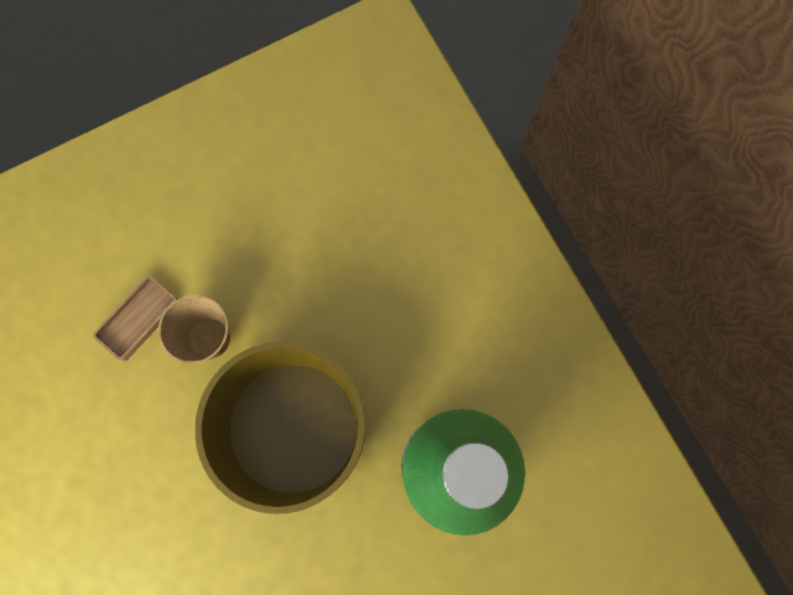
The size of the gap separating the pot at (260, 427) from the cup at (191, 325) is 1.5 cm.
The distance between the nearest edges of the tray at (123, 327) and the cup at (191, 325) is 2.0 cm.
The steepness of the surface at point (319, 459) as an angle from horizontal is 0 degrees.
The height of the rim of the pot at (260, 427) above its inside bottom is 6.4 cm.
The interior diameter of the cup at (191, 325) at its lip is 4.7 cm.
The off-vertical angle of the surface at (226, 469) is 4 degrees.
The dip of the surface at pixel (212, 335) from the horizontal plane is 0 degrees.
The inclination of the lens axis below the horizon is 78 degrees.
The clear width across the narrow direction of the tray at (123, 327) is 2.8 cm.
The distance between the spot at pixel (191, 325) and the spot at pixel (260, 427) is 9.7 cm.
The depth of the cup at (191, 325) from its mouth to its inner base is 4.6 cm.
